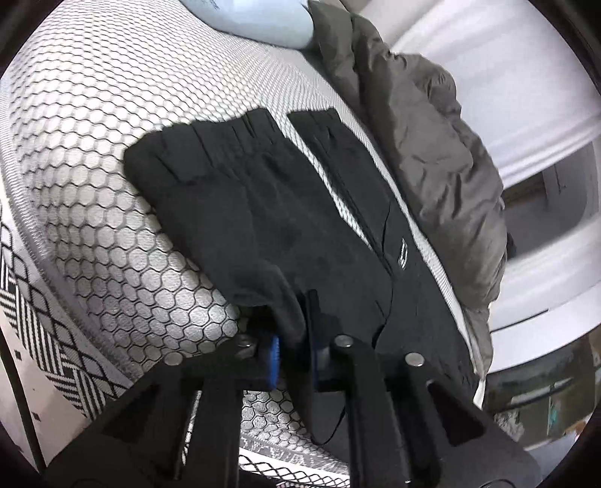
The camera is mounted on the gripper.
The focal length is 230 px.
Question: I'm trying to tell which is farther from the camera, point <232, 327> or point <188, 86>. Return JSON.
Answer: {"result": "point <188, 86>"}

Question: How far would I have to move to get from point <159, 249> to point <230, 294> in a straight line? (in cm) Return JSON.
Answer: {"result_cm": 4.9}

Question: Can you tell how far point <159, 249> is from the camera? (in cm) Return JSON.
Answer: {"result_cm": 11.0}

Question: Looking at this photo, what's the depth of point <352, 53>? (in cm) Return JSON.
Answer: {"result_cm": 48.2}

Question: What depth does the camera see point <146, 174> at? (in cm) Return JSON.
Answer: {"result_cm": 10.1}

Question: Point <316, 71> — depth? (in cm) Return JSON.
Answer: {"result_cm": 50.1}

